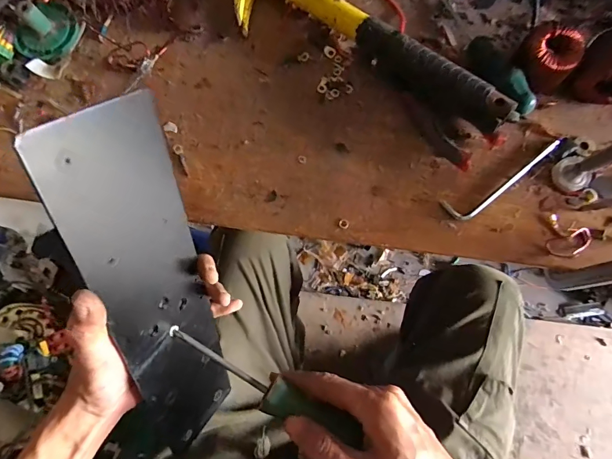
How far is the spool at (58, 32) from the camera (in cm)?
38.4
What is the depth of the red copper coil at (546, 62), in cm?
34.7
